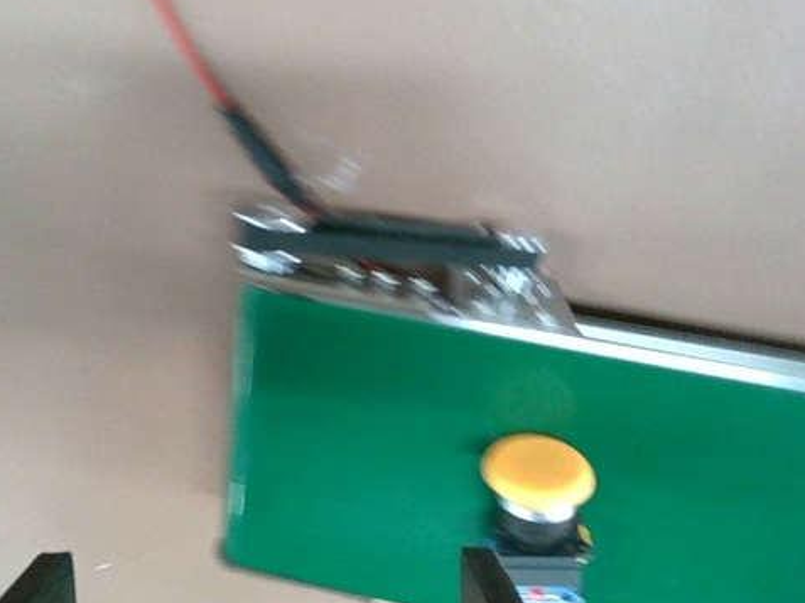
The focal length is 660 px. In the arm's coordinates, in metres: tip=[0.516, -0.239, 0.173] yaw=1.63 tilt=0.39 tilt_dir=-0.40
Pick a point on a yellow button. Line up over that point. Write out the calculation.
Yellow button: pixel (530, 468)
Spot straight below the gripper: (336, 352)
Offset right in the image ≈ 0.079 m
Offset up in the image ≈ -0.038 m
Image right, in the arm's axes = (cos(yaw), sin(yaw)) = (cos(1.63), sin(1.63)) = (-0.059, 0.998)
Image up, in the arm's axes = (-sin(yaw), cos(yaw)) = (-0.998, -0.059)
Move = offset right · image right + offset up · image up = 0.079 · (-0.059, 0.998) + (-0.038) · (-0.998, -0.059) = (0.033, 0.081) m
New position = tip + move = (0.516, -0.239) + (0.033, 0.081) = (0.549, -0.158) m
Distance to move = √(0.033² + 0.081²) = 0.087 m
Lined up before the move (within 0.02 m)? 0.087 ≥ 0.02, so no
